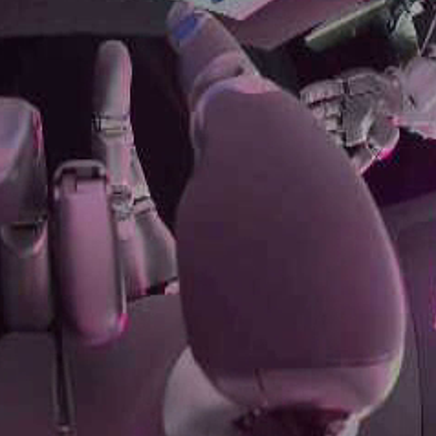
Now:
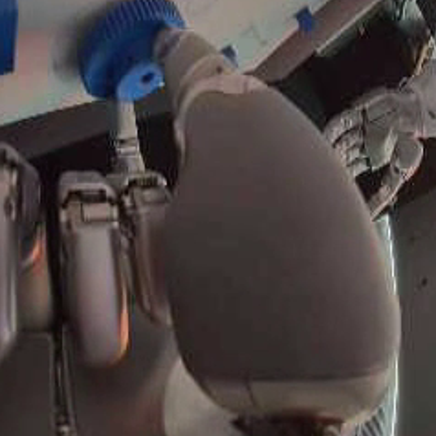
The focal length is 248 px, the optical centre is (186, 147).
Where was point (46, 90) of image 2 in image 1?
out of view
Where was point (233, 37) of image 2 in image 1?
out of view
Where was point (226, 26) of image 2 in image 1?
out of view
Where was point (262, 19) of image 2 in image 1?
out of view
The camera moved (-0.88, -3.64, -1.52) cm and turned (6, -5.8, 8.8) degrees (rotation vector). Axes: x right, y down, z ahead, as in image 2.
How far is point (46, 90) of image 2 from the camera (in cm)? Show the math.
Match in image 1: out of view, so can't triangulate
Estimated depth: about 12.8 cm
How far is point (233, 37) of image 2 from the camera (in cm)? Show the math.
Match in image 1: out of view, so can't triangulate
Estimated depth: about 22.8 cm
